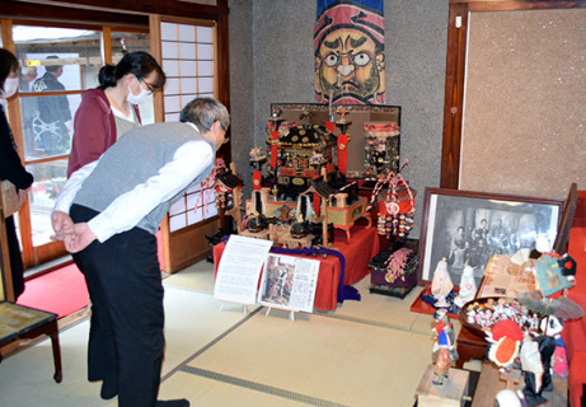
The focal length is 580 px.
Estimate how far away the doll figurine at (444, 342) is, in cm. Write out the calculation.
Edge pixels: (444, 308), (443, 384)
True size ≈ 31.8 cm
Size in pixels = √((444 − 443)² + (384 − 308)²) = 76 px
Depth = focal length × true size / size in pixels = 580 × 31.8 / 76 = 242.7 cm
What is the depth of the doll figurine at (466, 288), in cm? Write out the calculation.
Edge pixels: (472, 267), (460, 307)
True size ≈ 28.3 cm
Size in pixels = √((472 − 460)² + (307 − 267)²) = 42 px
Depth = focal length × true size / size in pixels = 580 × 28.3 / 42 = 390.8 cm
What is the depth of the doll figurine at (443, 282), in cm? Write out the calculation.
Edge pixels: (442, 258), (442, 307)
True size ≈ 34.4 cm
Size in pixels = 307 − 258 = 49 px
Depth = focal length × true size / size in pixels = 580 × 34.4 / 49 = 407.2 cm
